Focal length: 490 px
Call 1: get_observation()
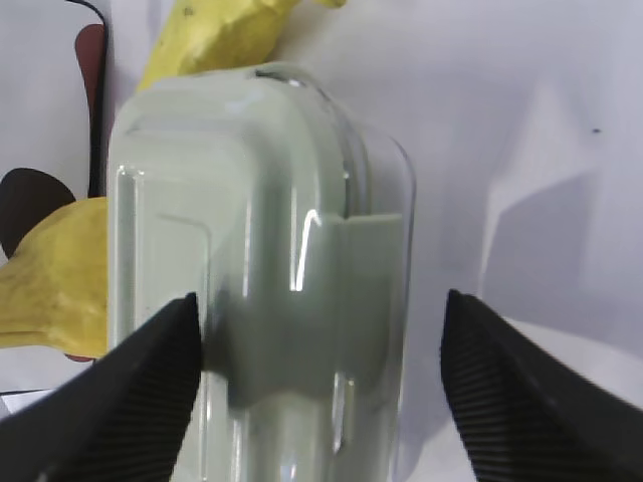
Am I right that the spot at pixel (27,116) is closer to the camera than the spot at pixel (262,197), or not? no
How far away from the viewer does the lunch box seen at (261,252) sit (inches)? 4.0
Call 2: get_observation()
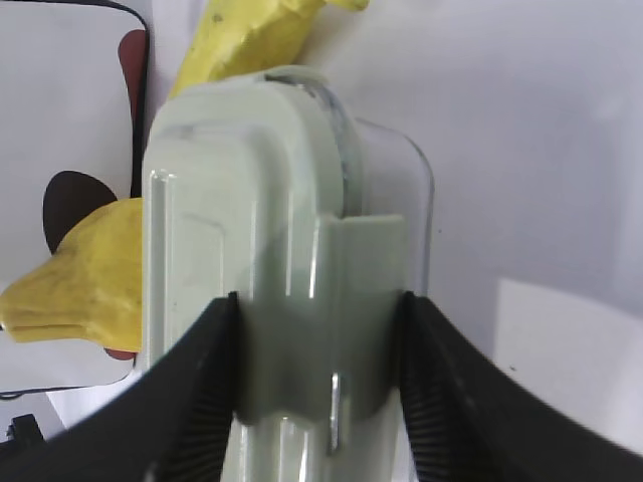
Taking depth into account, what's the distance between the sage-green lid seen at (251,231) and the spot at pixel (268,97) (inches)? 1.2
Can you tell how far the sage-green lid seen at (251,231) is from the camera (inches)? 4.1
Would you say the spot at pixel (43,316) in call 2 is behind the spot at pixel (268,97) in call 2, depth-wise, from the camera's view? yes
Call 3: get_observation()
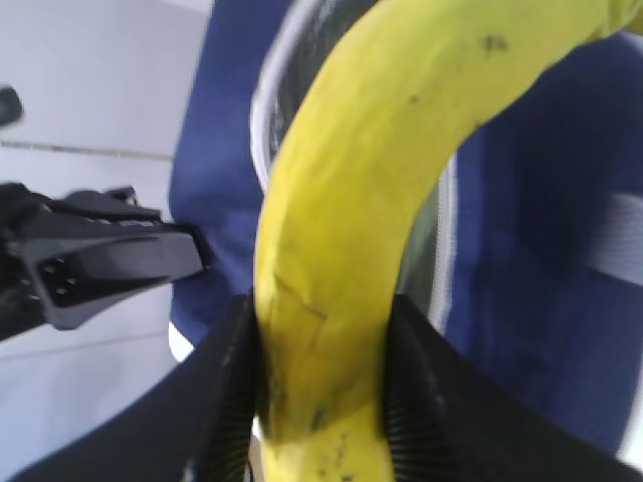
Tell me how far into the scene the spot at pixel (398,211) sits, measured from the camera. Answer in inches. 3.8
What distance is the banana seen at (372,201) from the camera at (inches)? 3.7
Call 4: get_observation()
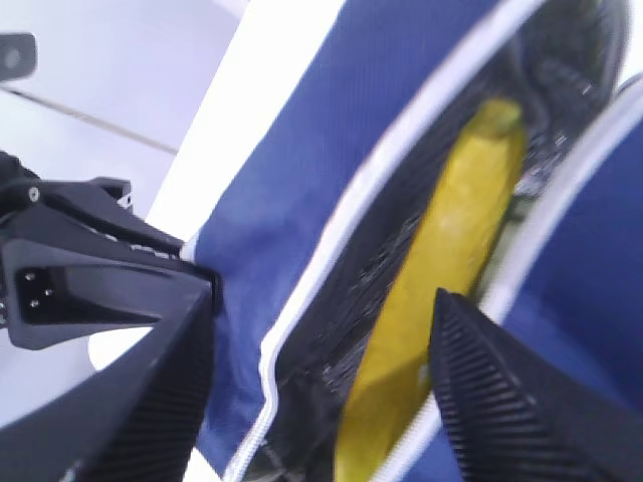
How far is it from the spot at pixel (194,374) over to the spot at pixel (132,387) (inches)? 1.1
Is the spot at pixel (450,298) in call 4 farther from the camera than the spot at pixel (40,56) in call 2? no
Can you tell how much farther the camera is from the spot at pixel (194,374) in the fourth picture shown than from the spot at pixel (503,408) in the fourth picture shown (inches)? 1.0
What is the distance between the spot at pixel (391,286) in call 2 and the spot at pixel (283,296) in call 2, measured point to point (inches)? 0.9
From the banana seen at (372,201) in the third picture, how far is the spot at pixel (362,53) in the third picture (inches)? 1.1
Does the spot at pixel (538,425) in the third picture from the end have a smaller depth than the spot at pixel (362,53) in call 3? yes
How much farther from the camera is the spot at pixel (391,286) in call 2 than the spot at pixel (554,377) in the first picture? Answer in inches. 0.8
